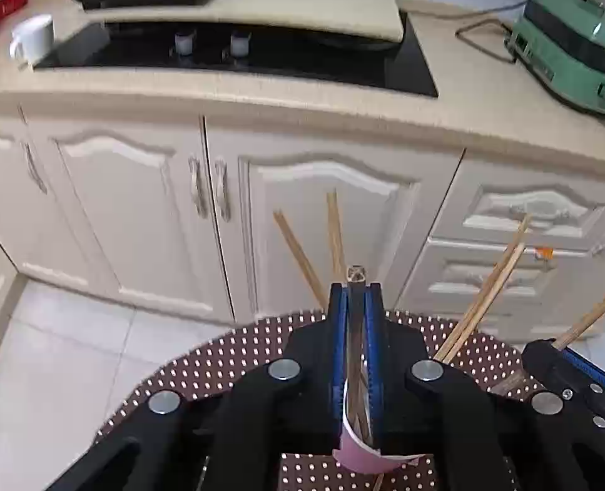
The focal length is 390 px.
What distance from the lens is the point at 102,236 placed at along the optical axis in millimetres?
838

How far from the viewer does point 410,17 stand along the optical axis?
0.811 m

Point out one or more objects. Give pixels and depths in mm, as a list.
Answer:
- green appliance (572,63): 531 mm
- brown dotted table (228,357): 373 mm
- pink cup (369,457): 237 mm
- black hob (241,57): 577 mm

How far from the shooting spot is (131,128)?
582 mm

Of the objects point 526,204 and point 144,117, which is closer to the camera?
point 144,117

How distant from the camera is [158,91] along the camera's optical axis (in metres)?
0.517

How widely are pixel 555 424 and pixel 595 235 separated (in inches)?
32.90

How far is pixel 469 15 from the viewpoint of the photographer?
0.767 metres

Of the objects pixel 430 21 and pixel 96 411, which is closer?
pixel 430 21

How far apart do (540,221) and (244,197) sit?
56.7cm

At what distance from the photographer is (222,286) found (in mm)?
932

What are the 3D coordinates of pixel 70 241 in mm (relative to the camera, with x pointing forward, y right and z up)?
(883, -612, -7)

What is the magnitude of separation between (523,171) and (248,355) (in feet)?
1.682

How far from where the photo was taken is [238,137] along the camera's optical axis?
0.575m

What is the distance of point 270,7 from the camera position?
22.02 inches

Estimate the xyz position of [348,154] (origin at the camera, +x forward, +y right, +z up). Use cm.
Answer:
(57.9, 6.9, 13.9)

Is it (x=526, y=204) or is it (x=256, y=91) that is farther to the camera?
(x=526, y=204)

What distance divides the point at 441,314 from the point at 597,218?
1.520ft
